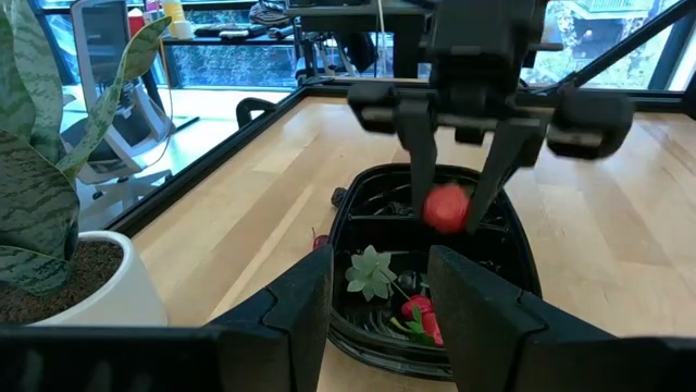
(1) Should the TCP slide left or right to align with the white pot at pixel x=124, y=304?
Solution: My answer: left.
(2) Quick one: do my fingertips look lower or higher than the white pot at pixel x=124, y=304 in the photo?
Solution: In the photo, the fingertips appear higher than the white pot at pixel x=124, y=304.
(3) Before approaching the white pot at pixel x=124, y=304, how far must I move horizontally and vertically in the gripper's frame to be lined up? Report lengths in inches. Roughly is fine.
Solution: Move 6 in to the left and 3 in down.
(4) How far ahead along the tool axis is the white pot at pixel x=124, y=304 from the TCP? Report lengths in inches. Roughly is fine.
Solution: Roughly 4 in.
